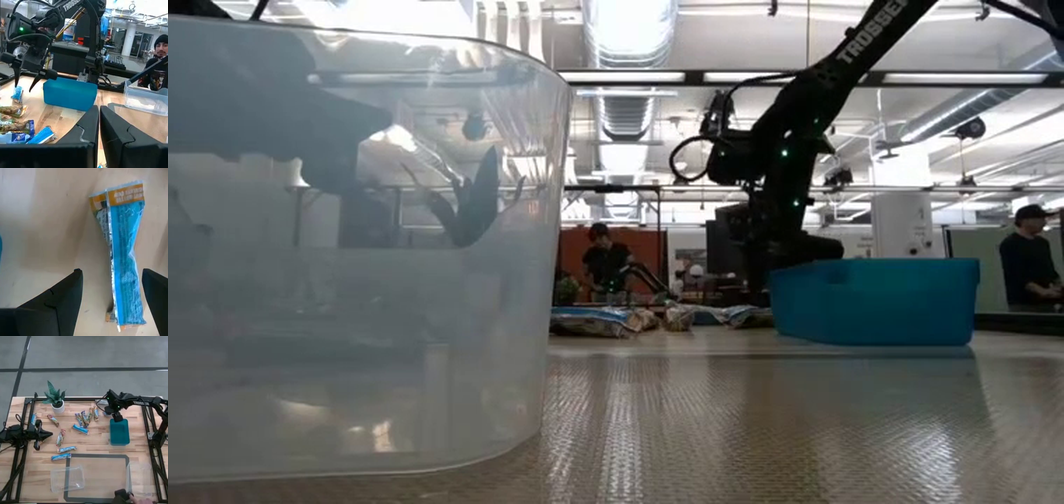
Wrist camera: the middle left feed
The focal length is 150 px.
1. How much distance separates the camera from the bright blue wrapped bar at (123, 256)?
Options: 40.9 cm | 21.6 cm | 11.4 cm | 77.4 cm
11.4 cm
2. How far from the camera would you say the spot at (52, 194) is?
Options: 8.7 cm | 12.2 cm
12.2 cm
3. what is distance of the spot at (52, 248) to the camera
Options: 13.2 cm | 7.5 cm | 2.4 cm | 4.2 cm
13.2 cm
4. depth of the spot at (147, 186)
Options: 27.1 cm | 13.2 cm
13.2 cm
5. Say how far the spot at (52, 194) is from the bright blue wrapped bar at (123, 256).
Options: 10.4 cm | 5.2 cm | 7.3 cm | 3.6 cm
7.3 cm
